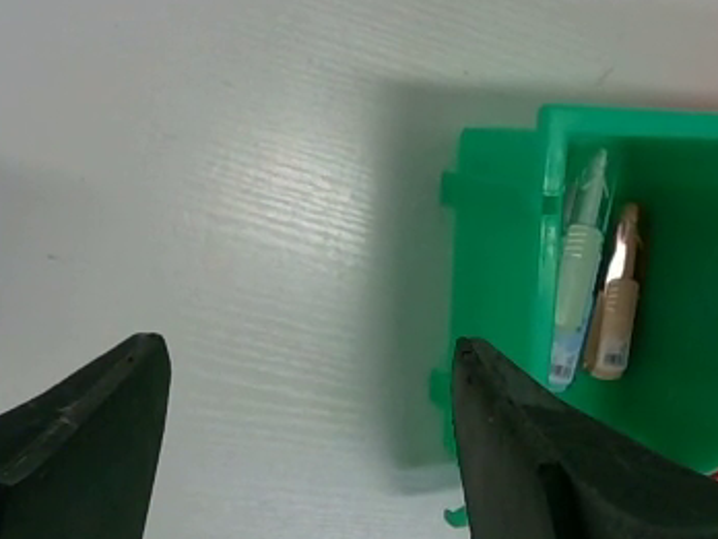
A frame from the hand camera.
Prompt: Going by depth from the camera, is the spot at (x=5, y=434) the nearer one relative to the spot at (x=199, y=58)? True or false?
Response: true

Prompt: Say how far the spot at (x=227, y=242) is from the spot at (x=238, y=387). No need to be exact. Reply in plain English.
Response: Roughly 6 centimetres.

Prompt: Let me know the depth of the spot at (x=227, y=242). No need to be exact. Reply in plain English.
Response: The depth is 32 centimetres.

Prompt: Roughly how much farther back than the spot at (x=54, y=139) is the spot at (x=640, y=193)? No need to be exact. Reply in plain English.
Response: My estimate is 8 centimetres.

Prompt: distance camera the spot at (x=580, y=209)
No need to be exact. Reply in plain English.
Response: I'd say 35 centimetres.

